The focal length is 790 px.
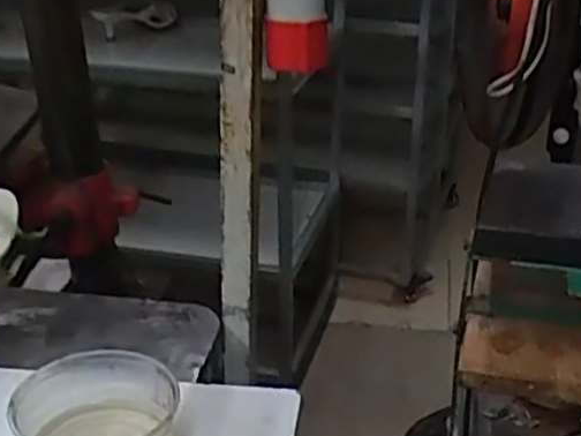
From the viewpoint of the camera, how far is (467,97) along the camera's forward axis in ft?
4.243

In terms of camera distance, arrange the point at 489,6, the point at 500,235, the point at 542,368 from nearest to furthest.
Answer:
1. the point at 500,235
2. the point at 542,368
3. the point at 489,6

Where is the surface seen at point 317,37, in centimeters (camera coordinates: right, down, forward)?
(2.4, -15.6, 70.8)

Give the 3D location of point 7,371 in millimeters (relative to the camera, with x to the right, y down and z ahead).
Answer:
(-245, 134, 694)

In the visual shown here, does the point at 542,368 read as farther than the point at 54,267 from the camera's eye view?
No

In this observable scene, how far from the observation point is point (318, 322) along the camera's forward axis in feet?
6.744

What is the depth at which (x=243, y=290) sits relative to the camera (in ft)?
2.611

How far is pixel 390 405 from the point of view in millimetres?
1868

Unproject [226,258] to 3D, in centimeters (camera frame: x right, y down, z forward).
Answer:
(-6.3, 4.1, 79.6)

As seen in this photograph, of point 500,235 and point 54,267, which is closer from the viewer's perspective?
point 500,235

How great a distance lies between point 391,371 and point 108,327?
1.270 metres

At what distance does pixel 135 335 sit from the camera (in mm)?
779

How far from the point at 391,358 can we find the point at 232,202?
132.1cm

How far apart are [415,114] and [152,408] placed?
1.612 m

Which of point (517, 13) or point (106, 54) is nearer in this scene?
point (517, 13)

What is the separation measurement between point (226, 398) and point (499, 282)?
26.3 cm

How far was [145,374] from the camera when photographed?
2.066ft

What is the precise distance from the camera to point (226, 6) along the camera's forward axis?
2.284 ft

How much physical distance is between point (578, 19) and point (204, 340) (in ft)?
2.560

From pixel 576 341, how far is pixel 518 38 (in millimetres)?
754

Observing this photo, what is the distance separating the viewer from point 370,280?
2177mm

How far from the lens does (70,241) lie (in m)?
1.151

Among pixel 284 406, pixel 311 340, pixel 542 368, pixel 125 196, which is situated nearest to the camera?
pixel 542 368
